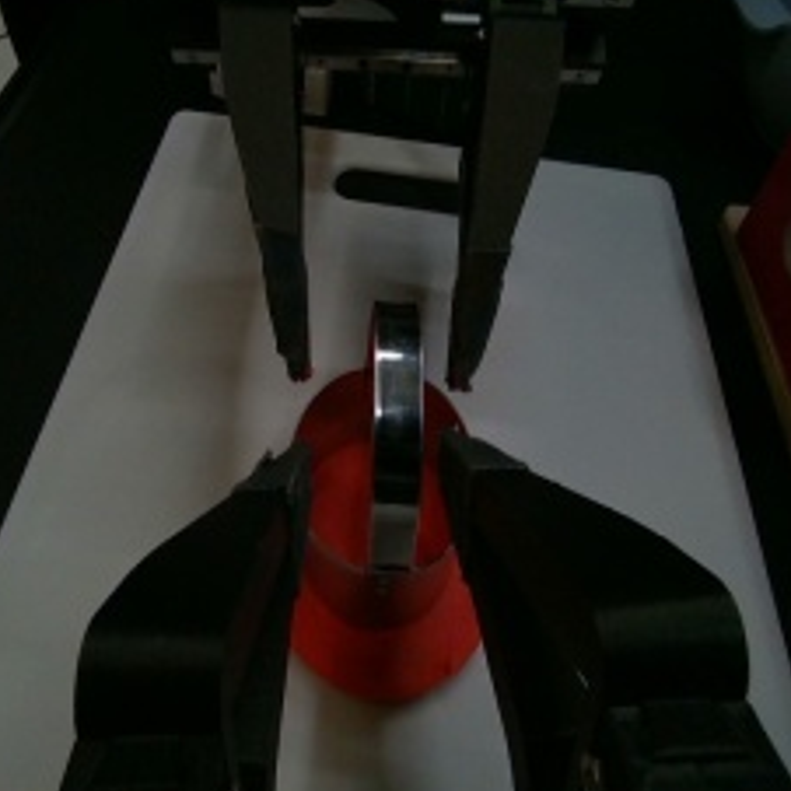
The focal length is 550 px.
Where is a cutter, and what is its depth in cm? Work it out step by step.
Location: (400, 439)
Edge pixels: (372, 437), (421, 437)
Apparent span = 421 − 372 = 49 px
Physical span ≈ 1.3 cm
Depth = focal length × physical span / apparent span = 550 × 1.3 / 49 = 14.6 cm
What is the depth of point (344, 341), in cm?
26.7
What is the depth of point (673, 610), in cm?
7.2
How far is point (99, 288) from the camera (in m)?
0.281
